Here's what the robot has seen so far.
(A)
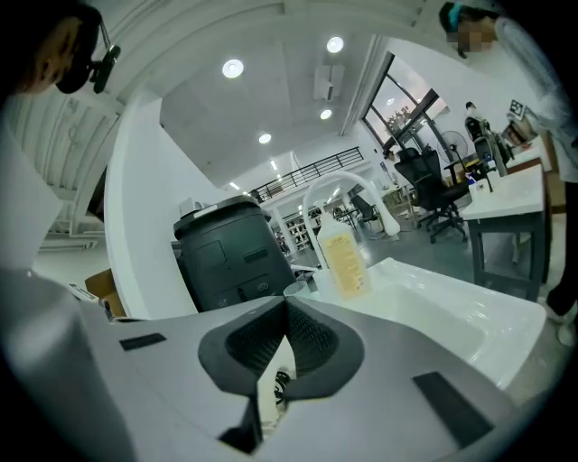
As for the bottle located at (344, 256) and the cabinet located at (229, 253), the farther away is the cabinet.
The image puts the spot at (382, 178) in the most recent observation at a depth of 4663 mm.
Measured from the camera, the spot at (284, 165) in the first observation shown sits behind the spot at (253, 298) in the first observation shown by 5392 mm.
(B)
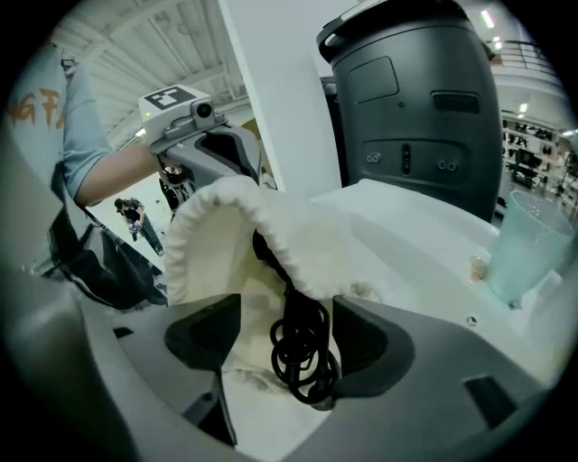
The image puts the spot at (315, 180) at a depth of 508 mm.
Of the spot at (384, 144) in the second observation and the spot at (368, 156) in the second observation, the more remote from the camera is the spot at (368, 156) in the second observation.
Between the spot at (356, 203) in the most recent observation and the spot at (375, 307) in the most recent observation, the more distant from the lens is the spot at (356, 203) in the most recent observation.
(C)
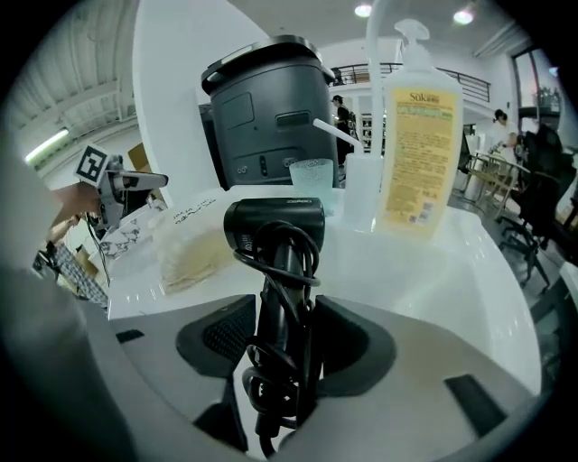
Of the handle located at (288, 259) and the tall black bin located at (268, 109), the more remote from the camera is the tall black bin.
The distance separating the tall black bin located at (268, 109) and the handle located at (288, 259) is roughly 555 mm.
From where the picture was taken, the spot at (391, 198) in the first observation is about 2189 mm away.
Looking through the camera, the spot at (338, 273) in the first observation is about 354 mm away.
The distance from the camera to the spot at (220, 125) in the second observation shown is 134 mm.
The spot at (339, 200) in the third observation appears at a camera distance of 276 mm.
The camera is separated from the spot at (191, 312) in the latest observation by 63 mm.
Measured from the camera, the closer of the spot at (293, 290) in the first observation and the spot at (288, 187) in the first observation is the spot at (293, 290) in the first observation.
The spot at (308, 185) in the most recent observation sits 228 mm from the camera.
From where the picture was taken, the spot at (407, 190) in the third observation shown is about 139 mm away.
